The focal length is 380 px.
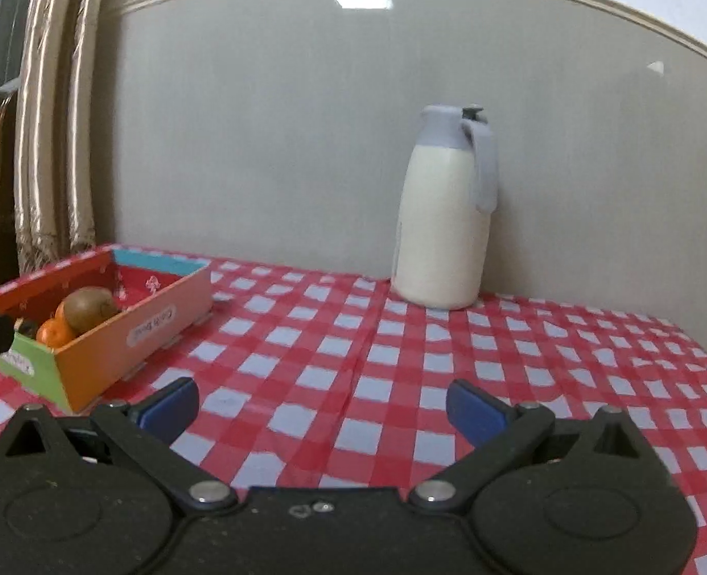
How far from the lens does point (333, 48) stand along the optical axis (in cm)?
54.0

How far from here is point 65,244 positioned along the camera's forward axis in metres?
0.64

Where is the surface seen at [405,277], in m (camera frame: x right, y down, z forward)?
(0.069, -0.013, 0.510)

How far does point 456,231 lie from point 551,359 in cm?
19.4

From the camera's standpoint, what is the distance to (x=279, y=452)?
23.7 cm

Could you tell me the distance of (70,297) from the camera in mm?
291

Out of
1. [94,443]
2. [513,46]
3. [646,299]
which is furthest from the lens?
[646,299]

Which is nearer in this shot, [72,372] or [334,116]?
[72,372]

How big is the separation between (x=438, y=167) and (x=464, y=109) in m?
0.08

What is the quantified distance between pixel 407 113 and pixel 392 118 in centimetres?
2.4

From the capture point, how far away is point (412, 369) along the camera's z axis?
35.9 centimetres

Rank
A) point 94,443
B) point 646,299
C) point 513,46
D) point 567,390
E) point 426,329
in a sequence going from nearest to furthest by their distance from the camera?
point 94,443
point 567,390
point 426,329
point 513,46
point 646,299

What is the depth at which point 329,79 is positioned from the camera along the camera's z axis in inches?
21.97

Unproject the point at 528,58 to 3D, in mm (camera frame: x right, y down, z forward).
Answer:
(287, -362, 484)

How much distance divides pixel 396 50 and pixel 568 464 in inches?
24.36

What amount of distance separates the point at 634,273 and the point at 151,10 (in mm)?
1065

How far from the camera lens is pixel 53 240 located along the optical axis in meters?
0.61

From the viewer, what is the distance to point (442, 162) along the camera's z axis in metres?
0.45

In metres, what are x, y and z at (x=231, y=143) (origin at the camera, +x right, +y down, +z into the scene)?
(-0.213, -0.257, 0.622)

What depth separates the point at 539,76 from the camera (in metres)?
0.49

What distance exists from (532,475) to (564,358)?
394 mm

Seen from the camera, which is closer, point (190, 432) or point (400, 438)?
point (190, 432)

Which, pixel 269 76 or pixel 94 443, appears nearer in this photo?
pixel 94 443
